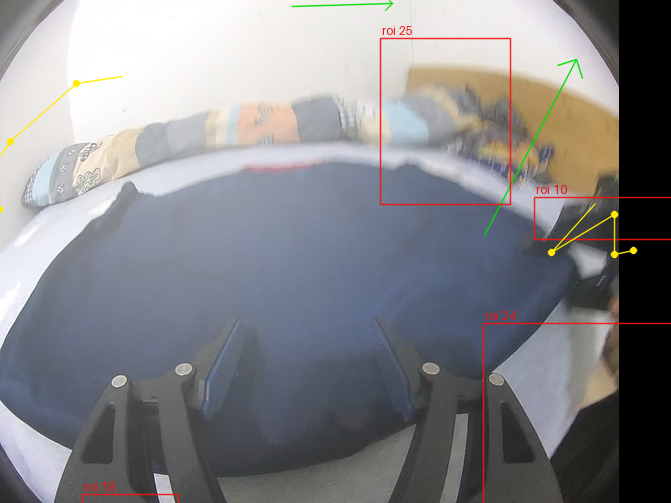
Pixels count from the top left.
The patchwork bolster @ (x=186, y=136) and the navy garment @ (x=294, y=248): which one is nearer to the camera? the navy garment
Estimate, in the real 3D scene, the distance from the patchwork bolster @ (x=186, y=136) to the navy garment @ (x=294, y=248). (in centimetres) approximately 57.4 cm
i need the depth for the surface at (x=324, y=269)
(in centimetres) approximately 16.5 cm
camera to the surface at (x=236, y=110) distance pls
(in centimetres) approximately 57.2 cm
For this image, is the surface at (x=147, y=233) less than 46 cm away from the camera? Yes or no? yes
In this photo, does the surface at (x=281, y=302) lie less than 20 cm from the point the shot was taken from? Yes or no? yes
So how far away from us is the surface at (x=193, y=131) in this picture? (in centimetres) approximately 52.6 cm
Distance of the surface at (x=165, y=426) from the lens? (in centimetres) approximately 4.3 cm
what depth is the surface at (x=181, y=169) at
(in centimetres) approximately 49.4 cm
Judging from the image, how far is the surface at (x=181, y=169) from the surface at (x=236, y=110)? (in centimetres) approximately 24.7 cm
